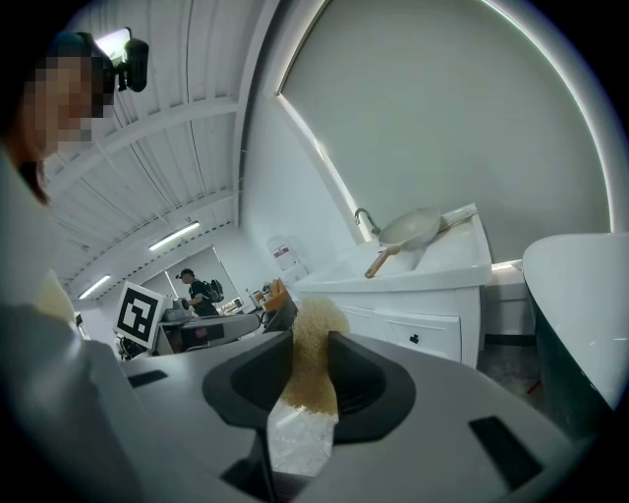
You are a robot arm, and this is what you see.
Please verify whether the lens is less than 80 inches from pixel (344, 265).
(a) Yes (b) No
a
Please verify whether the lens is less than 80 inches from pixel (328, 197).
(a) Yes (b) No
a
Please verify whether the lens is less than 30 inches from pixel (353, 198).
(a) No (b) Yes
a
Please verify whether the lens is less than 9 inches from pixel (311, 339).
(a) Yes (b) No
a
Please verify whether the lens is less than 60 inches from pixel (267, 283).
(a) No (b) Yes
a
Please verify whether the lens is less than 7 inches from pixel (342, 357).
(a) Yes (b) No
a
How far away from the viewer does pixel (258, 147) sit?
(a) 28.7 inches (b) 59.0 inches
b
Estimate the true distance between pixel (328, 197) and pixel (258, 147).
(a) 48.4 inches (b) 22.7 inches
a
